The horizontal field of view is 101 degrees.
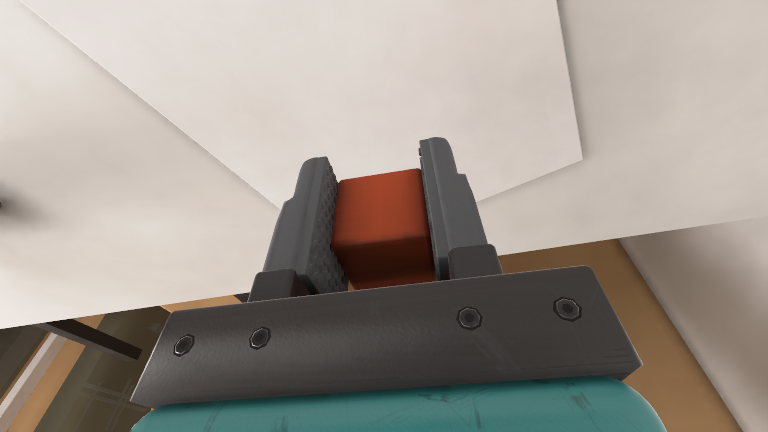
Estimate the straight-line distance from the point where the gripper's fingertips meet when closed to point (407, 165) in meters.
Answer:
0.144

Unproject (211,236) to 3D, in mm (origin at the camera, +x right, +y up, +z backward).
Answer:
(-189, -22, -347)

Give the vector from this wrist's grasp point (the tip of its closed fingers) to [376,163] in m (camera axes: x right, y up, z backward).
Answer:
(-0.006, 0.031, -0.137)

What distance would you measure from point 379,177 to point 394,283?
0.137 feet

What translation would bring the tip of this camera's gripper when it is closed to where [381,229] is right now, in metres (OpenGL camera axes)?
(0.000, -0.018, 0.026)

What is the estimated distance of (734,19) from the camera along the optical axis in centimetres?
19.6

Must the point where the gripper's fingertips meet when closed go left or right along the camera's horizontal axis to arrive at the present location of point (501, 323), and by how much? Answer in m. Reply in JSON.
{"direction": "right", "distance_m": 0.023}

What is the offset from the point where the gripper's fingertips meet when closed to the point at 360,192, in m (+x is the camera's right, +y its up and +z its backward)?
(-0.008, -0.004, 0.011)

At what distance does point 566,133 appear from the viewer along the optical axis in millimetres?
250

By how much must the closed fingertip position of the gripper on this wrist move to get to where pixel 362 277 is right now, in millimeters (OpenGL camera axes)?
(-7, -36, 11)

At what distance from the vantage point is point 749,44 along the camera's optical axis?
0.679ft

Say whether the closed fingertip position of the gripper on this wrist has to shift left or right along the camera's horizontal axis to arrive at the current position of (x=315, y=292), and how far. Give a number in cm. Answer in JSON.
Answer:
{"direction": "left", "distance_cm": 1.9}

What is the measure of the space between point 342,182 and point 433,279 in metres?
0.052

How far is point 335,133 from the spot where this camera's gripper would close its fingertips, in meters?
0.130

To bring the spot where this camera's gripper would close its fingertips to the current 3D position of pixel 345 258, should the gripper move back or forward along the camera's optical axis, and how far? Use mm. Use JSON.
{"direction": "back", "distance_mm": 20}

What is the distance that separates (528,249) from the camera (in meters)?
0.372

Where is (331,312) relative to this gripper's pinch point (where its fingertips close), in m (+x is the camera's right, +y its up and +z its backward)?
(-0.010, -0.034, 0.064)

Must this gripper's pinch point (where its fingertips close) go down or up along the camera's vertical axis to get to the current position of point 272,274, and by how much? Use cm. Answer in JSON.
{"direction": "down", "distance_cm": 2.8}

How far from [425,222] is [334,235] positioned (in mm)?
31

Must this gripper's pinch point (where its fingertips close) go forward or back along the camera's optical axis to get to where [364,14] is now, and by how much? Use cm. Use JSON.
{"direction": "forward", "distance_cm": 5.6}
